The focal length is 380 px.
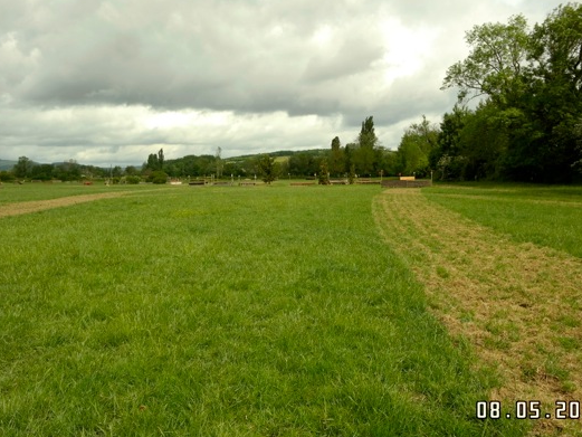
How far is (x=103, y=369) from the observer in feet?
12.5

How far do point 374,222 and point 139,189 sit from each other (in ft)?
158

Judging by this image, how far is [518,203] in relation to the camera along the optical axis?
2130cm

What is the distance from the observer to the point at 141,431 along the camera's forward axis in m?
2.90

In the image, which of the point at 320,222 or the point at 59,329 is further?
the point at 320,222

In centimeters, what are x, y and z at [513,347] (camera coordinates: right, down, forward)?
(265, 153, 443)

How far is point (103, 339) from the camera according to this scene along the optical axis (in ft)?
14.8

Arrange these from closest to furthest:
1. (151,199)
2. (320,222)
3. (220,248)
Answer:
(220,248) → (320,222) → (151,199)

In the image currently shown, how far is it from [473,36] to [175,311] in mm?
51128

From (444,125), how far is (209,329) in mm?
77241

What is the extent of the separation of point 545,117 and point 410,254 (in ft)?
138

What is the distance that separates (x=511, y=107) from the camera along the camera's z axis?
135ft

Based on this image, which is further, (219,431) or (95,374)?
(95,374)

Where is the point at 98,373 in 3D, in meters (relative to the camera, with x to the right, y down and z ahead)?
(-1.87, 1.51, 3.72)

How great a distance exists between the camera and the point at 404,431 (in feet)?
9.59

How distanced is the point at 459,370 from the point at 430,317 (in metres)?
1.46

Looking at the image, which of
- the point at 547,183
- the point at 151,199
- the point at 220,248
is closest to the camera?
the point at 220,248

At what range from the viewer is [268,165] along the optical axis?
71601 mm

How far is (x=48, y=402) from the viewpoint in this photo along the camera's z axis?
3260 millimetres

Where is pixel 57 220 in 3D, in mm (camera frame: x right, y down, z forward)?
(-9170, 99, 15168)

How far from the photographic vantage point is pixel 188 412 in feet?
10.2

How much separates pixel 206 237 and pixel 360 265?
4961 millimetres

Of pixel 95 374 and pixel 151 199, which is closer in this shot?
pixel 95 374
